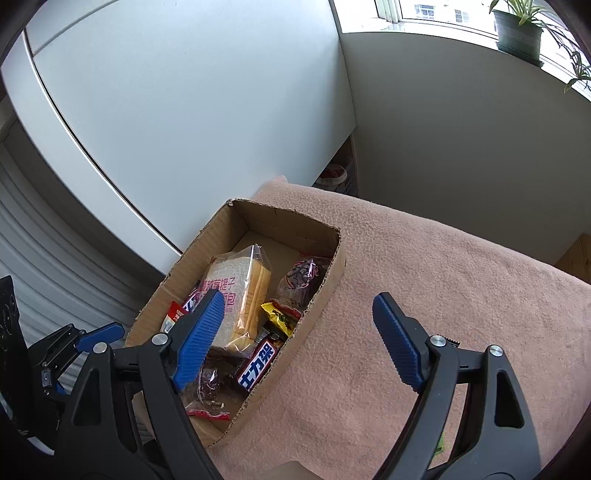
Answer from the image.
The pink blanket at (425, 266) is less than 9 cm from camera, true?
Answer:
no
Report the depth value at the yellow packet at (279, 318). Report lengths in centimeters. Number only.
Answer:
20.7
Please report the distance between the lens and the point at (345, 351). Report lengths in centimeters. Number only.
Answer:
20.0
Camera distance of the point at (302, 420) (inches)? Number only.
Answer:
6.5
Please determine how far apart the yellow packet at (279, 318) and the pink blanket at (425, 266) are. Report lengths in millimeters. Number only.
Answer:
169
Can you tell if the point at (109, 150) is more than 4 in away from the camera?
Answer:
yes
